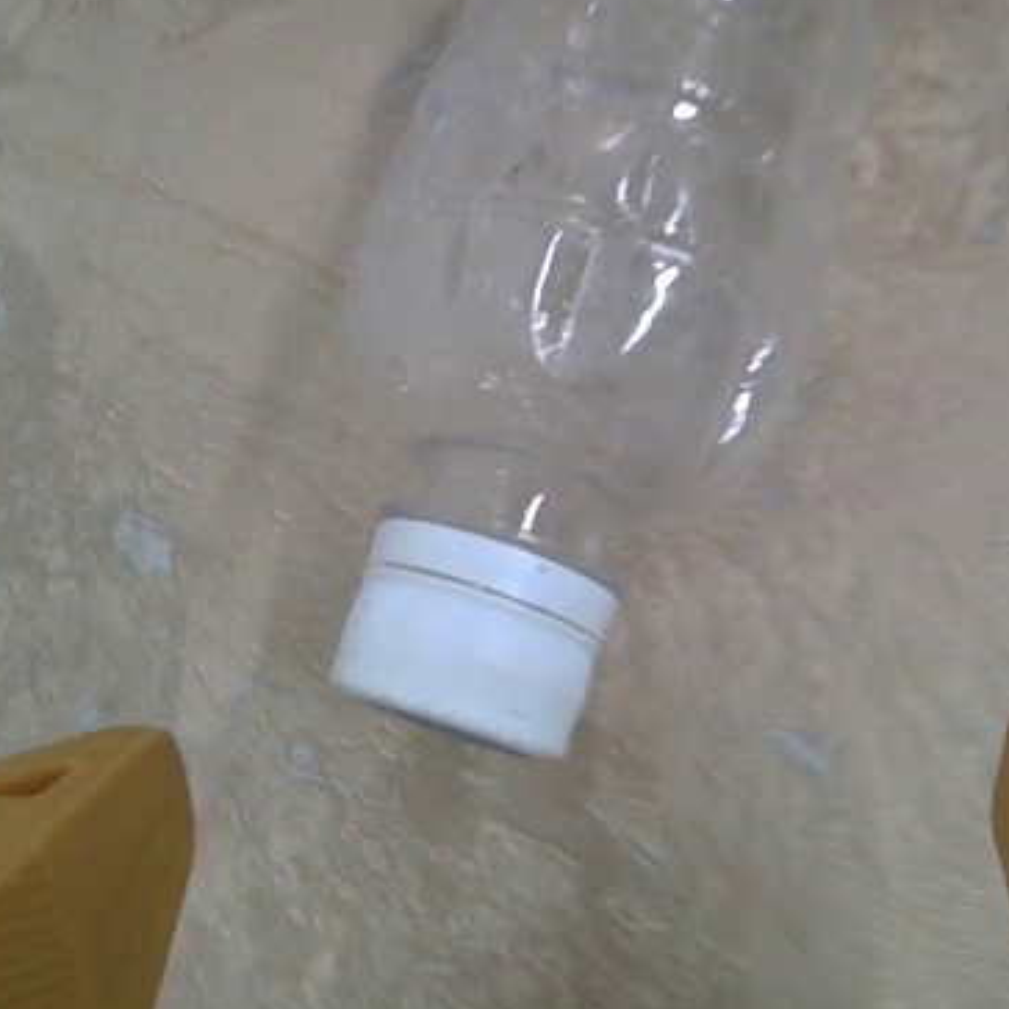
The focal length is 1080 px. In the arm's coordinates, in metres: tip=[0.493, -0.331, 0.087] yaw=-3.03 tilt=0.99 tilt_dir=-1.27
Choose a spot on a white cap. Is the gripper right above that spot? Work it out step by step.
White cap: pixel (478, 630)
Going straight down, the gripper lands at: (704, 837)
Offset right in the picture ≈ -0.016 m
Offset up in the picture ≈ 0.017 m
Picture right, in the arm's axes = (cos(yaw), sin(yaw)) = (cos(-3.03), sin(-3.03)) = (-0.994, -0.111)
Picture up, in the arm's axes = (-sin(yaw), cos(yaw)) = (0.111, -0.994)
Move = offset right × picture right + offset up × picture up = -0.016 × (-0.994, -0.111) + 0.017 × (0.111, -0.994) = (0.018, -0.015) m
Goal = tip + move = (0.493, -0.331) + (0.018, -0.015) = (0.511, -0.346) m
Length of the move = √(0.018² + (-0.015)²) = 0.023 m
Lined up (within 0.02 m)? 0.023 ≥ 0.02, so no
